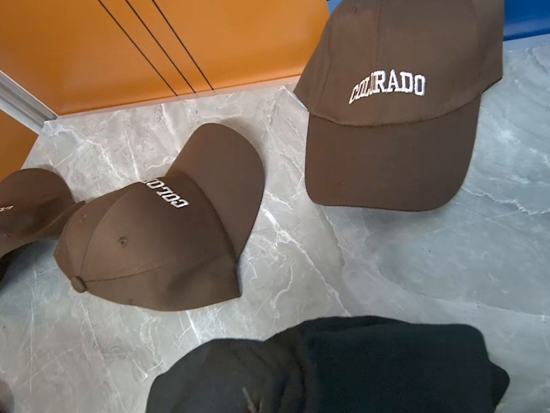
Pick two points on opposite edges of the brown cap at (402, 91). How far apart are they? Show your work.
Actual span ≈ 19.5 cm
Edges: (296, 87), (480, 94)
Span in pixels = √((480 - 296)² + (94 - 87)²) = 184 px
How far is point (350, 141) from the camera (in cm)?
30.2
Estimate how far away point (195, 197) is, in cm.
33.1
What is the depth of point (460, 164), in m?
0.281
